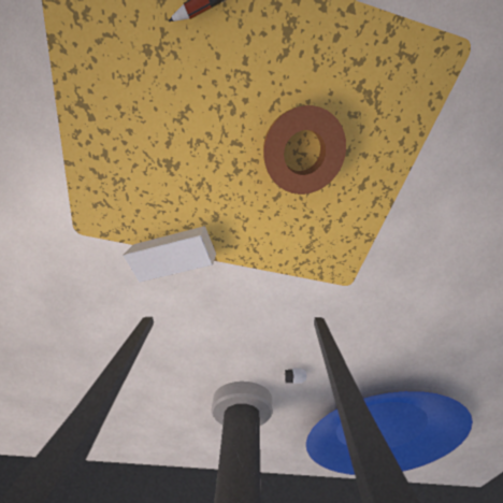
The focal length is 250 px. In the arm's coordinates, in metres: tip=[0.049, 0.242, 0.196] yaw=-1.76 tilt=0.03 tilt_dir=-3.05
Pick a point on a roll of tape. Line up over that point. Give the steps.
Roll of tape: pixel (326, 156)
Going straight down, the gripper lands at: (244, 214)
Error right in the image ≈ 0.064 m
Error up in the image ≈ 0.054 m
Image right, in the arm's axes = (cos(yaw), sin(yaw)) = (cos(-1.76), sin(-1.76)) = (-0.188, -0.982)
Image up, in the arm's axes = (-sin(yaw), cos(yaw)) = (0.982, -0.188)
Move = error right × image right + error up × image up = 0.064 × (-0.188, -0.982) + 0.054 × (0.982, -0.188) = (0.041, -0.073) m
Goal = tip + move = (0.049, 0.242) + (0.041, -0.073) = (0.090, 0.169) m
Length of the move = √(0.041² + (-0.073)²) = 0.084 m
Lined up already (within 0.02 m)? 0.084 ≥ 0.02, so no
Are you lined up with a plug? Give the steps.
Plug: pixel (295, 376)
Going straight down, the gripper lands at: (244, 214)
Error right in the image ≈ 0.062 m
Error up in the image ≈ -0.219 m
Image right, in the arm's axes = (cos(yaw), sin(yaw)) = (cos(-1.76), sin(-1.76)) = (-0.188, -0.982)
Image up, in the arm's axes = (-sin(yaw), cos(yaw)) = (0.982, -0.188)
Move = error right × image right + error up × image up = 0.062 × (-0.188, -0.982) + (-0.219) × (0.982, -0.188) = (-0.227, -0.020) m
Goal = tip + move = (0.049, 0.242) + (-0.227, -0.020) = (-0.178, 0.222) m
Length of the move = √((-0.227)² + (-0.020)²) = 0.228 m
Lined up (within 0.02 m)? 0.228 ≥ 0.02, so no
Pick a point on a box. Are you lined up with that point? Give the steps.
Box: pixel (171, 254)
Going straight down, the gripper lands at: (244, 214)
Error right in the image ≈ -0.067 m
Error up in the image ≈ -0.029 m
Image right, in the arm's axes = (cos(yaw), sin(yaw)) = (cos(-1.76), sin(-1.76)) = (-0.188, -0.982)
Image up, in the arm's axes = (-sin(yaw), cos(yaw)) = (0.982, -0.188)
Move = error right × image right + error up × image up = -0.067 × (-0.188, -0.982) + (-0.029) × (0.982, -0.188) = (-0.016, 0.071) m
Goal = tip + move = (0.049, 0.242) + (-0.016, 0.071) = (0.033, 0.313) m
Length of the move = √((-0.016)² + 0.071²) = 0.073 m
Lined up (within 0.02 m)? 0.073 ≥ 0.02, so no
